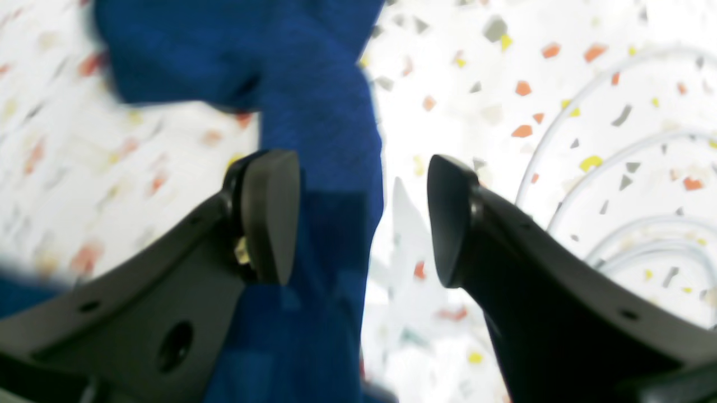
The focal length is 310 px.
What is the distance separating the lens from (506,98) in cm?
17.1

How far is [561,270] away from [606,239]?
15.4cm

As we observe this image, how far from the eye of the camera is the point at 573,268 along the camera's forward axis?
0.061 meters

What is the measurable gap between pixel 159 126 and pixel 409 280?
0.164 m

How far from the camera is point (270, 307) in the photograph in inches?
6.83

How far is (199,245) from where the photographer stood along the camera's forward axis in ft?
0.232

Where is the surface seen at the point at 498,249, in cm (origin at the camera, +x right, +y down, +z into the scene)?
(3.4, 1.1, 7.4)

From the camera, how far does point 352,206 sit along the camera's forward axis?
0.554ft

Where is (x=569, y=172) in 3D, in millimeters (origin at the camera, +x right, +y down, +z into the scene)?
(119, -17, 173)

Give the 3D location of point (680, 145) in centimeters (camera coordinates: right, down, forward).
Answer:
(18.5, -3.3, 17.3)

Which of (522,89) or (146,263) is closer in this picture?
(146,263)

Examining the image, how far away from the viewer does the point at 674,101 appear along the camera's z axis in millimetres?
172

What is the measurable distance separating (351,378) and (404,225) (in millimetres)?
92

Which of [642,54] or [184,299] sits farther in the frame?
[642,54]

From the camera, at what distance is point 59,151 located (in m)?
0.169

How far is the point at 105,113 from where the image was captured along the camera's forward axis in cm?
16.8

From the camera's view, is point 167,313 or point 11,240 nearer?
point 167,313

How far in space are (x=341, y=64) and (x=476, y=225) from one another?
0.123 m

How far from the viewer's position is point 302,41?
163 mm

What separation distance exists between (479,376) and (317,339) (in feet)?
0.319

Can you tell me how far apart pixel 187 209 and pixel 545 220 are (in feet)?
0.665
